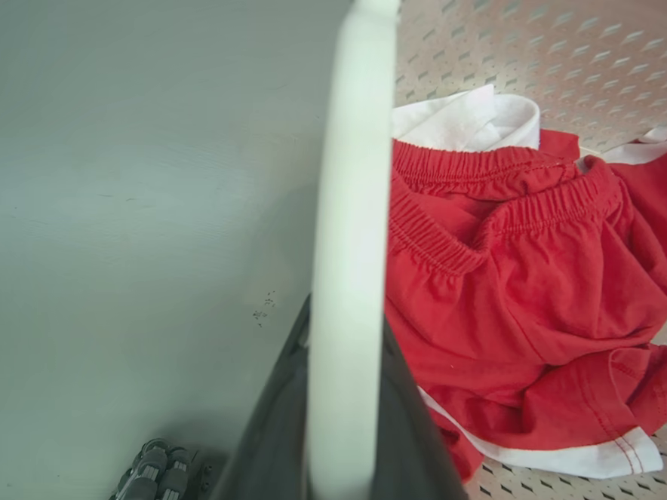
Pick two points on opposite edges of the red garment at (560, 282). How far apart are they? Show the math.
Real size ≈ 17.7 cm
Edge pixels: (551, 450), (568, 134)
Size in pixels = √((568 − 551)² + (450 − 134)²) = 316 px
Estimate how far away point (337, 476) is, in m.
0.060
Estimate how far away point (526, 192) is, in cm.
17.7
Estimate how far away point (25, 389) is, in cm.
18.4
